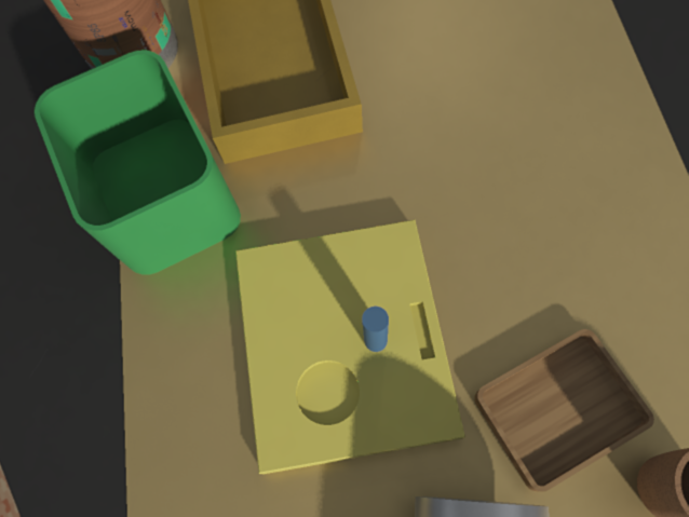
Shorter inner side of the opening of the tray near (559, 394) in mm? 48 mm
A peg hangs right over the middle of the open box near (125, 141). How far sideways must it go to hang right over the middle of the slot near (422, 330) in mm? 169 mm
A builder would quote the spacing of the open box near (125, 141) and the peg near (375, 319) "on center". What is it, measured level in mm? 153 mm
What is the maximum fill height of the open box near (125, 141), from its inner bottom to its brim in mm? 58 mm
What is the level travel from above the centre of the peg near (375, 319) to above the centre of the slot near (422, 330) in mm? 24 mm
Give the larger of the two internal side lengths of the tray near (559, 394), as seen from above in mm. 63 mm
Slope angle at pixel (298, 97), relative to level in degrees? 0 deg
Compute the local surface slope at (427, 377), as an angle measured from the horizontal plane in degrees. 0 deg
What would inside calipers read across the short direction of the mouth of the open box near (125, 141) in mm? 65 mm
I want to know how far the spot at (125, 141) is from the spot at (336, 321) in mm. 173 mm
